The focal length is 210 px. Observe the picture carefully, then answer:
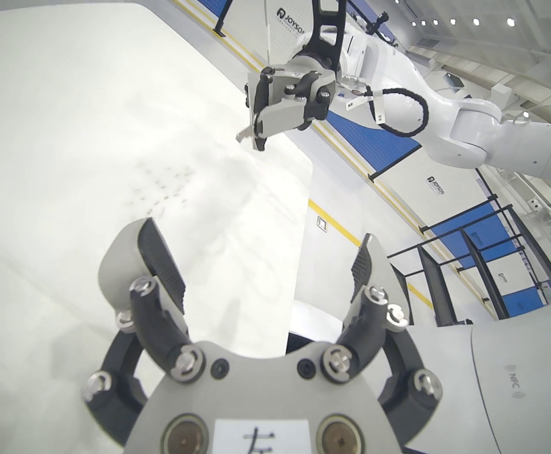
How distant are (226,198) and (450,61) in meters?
5.92

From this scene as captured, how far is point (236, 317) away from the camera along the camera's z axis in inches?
10.00

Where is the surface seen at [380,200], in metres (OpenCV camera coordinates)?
(1.827, -0.425, 3.275)

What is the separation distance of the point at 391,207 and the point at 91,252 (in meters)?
3.94

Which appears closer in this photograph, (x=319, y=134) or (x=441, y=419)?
(x=441, y=419)

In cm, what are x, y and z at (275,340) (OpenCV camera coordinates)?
(1.1, 15.4, 27.7)

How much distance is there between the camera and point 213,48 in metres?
2.11

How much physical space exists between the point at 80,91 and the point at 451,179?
4.05m

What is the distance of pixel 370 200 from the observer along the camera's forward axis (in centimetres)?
300.0

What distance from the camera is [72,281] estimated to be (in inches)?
6.66

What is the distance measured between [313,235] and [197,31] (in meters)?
2.47

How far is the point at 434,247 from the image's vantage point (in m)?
3.30

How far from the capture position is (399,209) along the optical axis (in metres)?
3.42

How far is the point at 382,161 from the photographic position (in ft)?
9.89

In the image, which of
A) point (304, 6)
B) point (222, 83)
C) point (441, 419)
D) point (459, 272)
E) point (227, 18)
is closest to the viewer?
point (441, 419)

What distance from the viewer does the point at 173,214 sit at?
10.17 inches

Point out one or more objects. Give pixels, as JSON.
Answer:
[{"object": "key", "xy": [244, 135]}]

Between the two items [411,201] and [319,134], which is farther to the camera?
[411,201]
